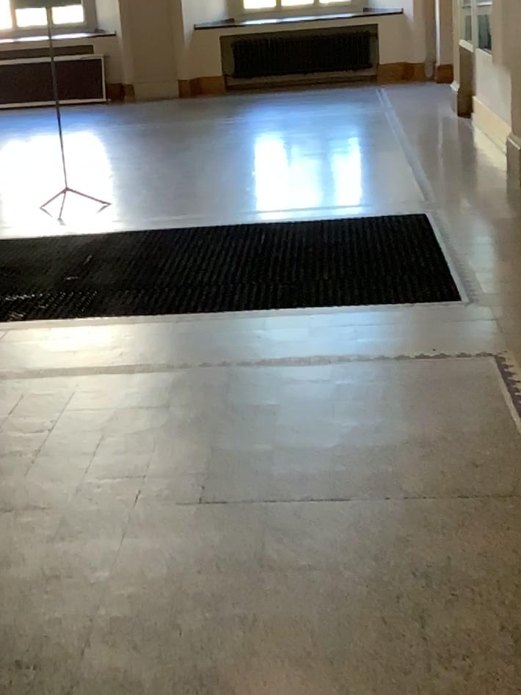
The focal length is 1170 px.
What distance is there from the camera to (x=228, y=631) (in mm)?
2856

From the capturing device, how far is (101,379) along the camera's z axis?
15.1ft

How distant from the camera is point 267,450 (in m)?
3.87

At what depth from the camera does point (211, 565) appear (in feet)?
10.4

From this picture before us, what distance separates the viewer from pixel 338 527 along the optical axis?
10.9 feet

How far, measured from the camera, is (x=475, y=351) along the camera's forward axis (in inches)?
184

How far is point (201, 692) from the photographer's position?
263 cm

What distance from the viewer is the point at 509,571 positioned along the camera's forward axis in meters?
3.04
